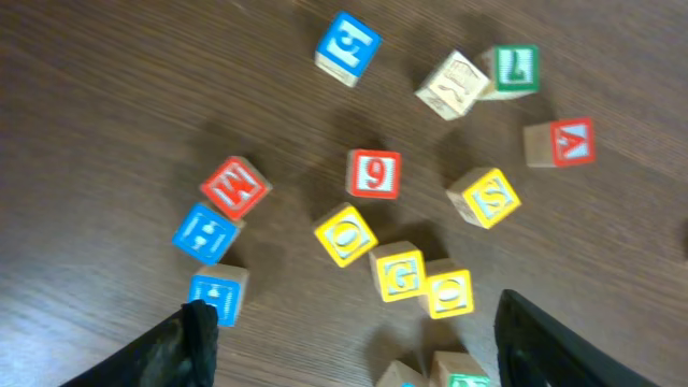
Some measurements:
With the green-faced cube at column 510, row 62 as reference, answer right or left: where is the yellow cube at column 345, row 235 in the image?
left
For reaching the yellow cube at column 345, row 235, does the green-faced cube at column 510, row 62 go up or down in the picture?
down
